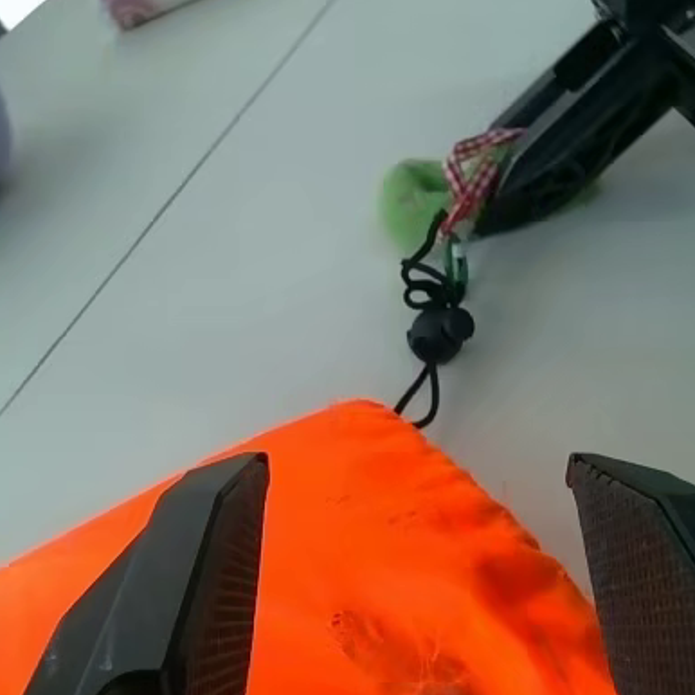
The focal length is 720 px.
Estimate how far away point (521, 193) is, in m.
0.22
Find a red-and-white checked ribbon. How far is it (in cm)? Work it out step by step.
Position in the image: (476, 152)
Edge pixels: (444, 160), (492, 186)
Size in pixels = sqrt((492 - 444)**2 + (186 - 160)**2) = 55 px
Physical size ~ 1.7 cm
Distance from the camera = focal length * physical size / size in pixels = 720 * 1.7 / 55 = 22.3 cm
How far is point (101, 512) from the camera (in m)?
0.23
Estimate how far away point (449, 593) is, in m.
0.14
